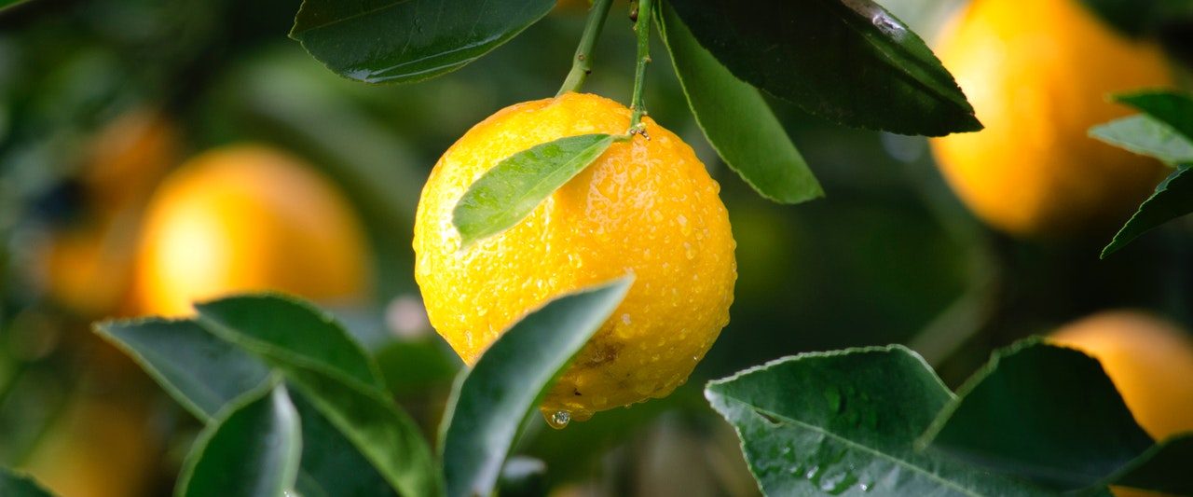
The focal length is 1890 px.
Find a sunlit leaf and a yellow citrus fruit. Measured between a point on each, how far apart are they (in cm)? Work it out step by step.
Sunlit leaf: pixel (523, 184), depth ≈ 36.6 cm
Yellow citrus fruit: pixel (586, 251), depth ≈ 37.4 cm
Difference in the image plane ≈ 1.8 cm
Depth difference = 37.4 - 36.6 = 0.8 cm
Straight-line distance = √(difference in the image plane² + depth difference²) = √(1.8² + 0.8²) = 2.0 cm
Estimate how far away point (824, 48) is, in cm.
38.4
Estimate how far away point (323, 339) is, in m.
0.410
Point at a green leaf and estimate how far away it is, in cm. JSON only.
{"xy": [294, 335], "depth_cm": 40.9}
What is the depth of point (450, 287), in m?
0.386
